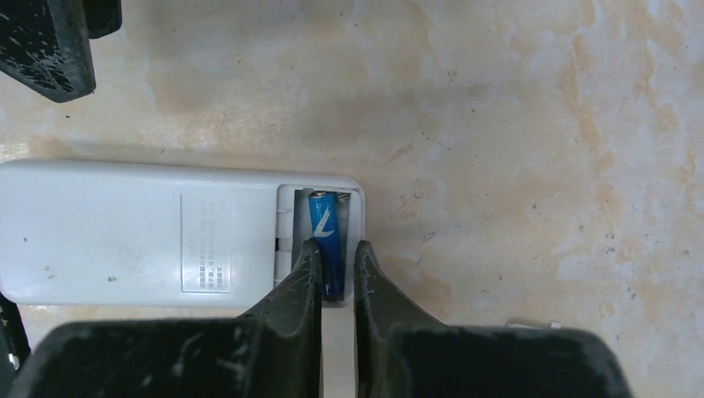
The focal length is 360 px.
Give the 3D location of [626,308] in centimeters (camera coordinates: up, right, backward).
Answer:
(-5.2, 13.4, -17.3)

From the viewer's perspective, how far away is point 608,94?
0.15 meters

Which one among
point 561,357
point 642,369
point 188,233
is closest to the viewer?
point 561,357

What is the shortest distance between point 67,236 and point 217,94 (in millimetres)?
75

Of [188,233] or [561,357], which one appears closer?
[561,357]

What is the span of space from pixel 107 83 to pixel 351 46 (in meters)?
0.10

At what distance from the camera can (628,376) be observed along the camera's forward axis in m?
0.18

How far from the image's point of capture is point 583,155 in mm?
157

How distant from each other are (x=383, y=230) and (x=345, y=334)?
52mm

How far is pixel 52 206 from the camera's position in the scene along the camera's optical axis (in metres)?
0.13

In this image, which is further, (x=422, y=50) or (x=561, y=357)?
(x=422, y=50)

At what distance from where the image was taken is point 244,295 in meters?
0.14

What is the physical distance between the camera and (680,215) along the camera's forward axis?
0.545ft

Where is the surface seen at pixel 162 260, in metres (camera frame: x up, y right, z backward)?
(-0.022, -0.070, -0.132)

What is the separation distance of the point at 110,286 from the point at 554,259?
0.19 meters

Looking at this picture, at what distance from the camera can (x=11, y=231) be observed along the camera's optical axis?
12.6 cm

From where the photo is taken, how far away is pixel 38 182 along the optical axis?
0.12m

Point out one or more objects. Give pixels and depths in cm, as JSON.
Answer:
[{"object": "white remote control", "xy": [141, 232], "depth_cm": 13.0}, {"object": "blue battery", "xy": [325, 236], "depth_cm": 14.0}]
